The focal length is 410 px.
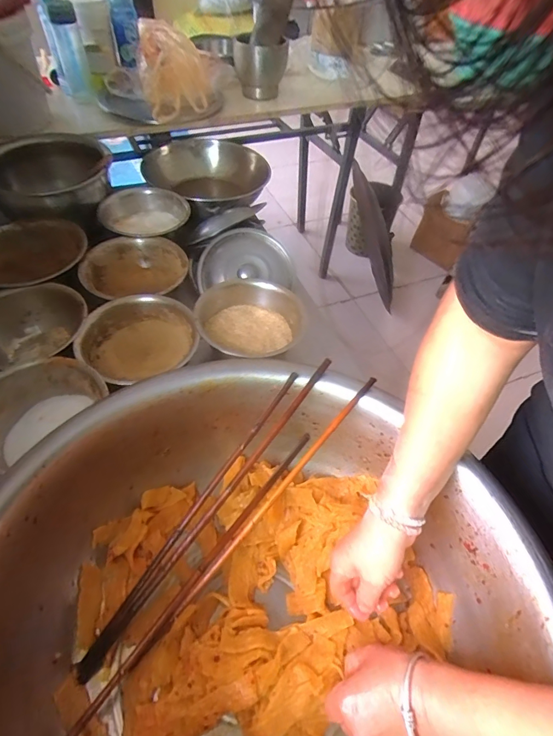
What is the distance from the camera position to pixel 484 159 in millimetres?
1803

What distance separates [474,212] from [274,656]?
2.001 m

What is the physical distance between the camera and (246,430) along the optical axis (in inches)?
22.51

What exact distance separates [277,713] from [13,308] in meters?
0.673

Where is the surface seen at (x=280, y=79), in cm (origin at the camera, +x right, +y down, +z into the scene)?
(1.2, -83.4, 119.1)

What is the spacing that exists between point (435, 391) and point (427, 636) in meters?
0.296

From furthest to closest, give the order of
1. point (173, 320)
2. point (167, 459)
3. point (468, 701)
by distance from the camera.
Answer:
point (173, 320) > point (167, 459) > point (468, 701)

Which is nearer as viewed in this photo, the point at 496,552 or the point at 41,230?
the point at 496,552

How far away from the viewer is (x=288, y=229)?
7.208 ft

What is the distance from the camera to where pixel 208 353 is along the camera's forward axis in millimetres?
763

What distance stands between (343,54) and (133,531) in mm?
1604

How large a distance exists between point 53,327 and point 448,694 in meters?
0.740

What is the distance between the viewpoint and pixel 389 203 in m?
1.756

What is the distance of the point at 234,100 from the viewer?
1.165 m

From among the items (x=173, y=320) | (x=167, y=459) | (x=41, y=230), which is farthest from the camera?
(x=41, y=230)

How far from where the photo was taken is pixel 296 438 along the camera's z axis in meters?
0.575

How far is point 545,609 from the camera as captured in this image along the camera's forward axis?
14.67 inches

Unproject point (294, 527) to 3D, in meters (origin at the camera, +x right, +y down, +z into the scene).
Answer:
(0.023, 0.201, 0.521)

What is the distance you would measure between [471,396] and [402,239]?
1680 millimetres

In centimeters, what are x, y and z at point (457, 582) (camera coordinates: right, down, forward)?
(20.6, 24.5, 47.1)

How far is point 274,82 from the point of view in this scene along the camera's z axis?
3.874ft

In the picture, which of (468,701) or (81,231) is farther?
(81,231)

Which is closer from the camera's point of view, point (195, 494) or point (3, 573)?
point (3, 573)
